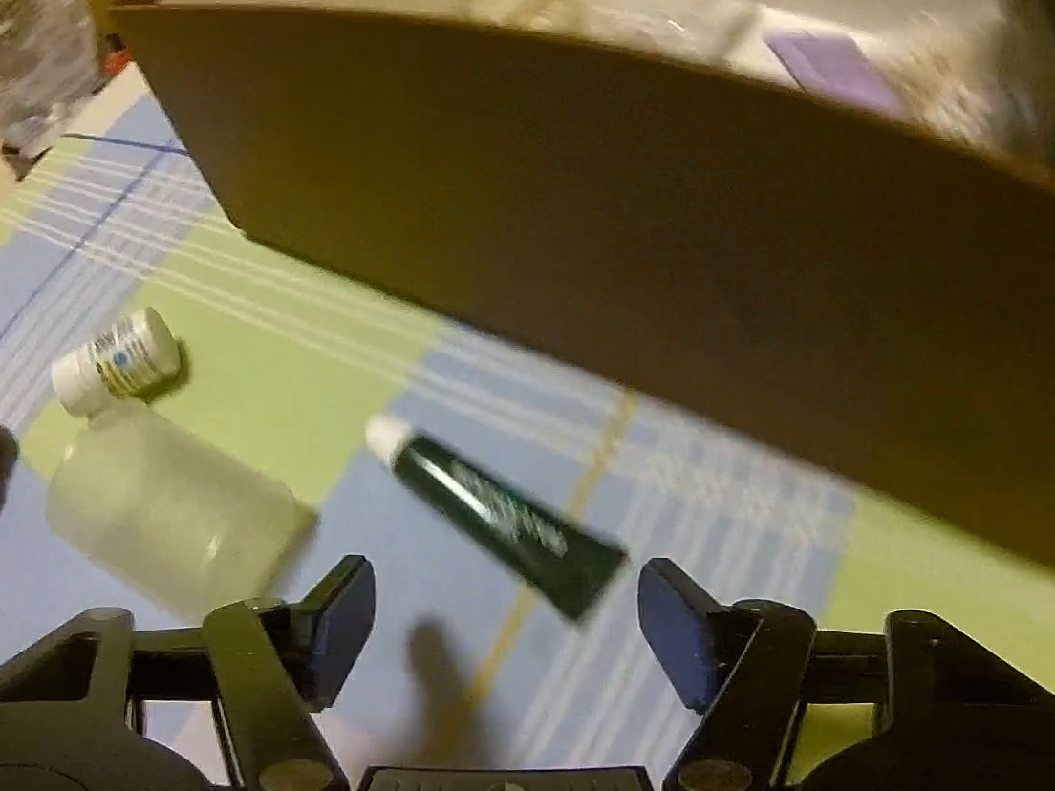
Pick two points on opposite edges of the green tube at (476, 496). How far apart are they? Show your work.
True size ~ 8.4 cm
Endpoints: (371, 419), (604, 590)
Apparent size = sqrt((604 - 371)**2 + (590 - 419)**2) = 289 px
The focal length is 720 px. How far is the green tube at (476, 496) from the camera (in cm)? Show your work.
Depth = focal length * true size / apparent size = 720 * 8.4 / 289 = 20.9 cm
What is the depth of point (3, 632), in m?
0.202
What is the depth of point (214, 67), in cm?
18.7
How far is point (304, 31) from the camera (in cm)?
15.2
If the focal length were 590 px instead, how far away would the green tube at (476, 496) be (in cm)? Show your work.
Depth = focal length * true size / apparent size = 590 * 8.4 / 289 = 17.1 cm
